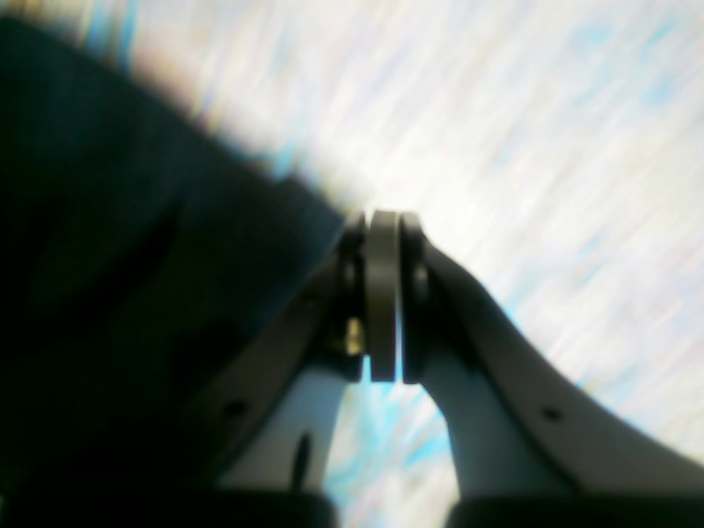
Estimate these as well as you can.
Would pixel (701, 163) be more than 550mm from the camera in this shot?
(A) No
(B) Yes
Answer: (A) No
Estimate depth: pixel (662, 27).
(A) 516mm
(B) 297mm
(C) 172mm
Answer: (B) 297mm
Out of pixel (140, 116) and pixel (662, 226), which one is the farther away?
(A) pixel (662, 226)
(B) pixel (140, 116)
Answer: (A) pixel (662, 226)
